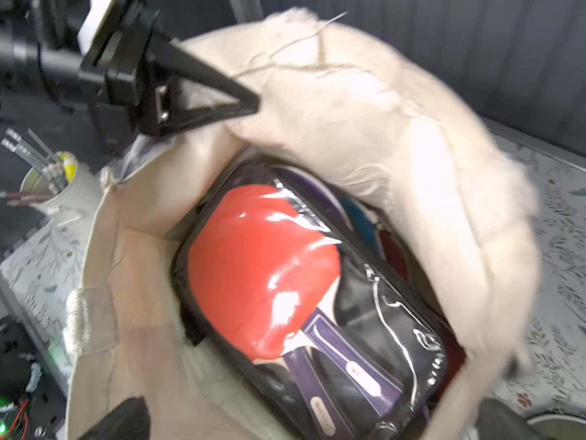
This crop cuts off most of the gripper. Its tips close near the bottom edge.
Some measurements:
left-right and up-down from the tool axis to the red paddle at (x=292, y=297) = left: 26 mm, then down: 113 mm
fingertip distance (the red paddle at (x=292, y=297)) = 232 mm
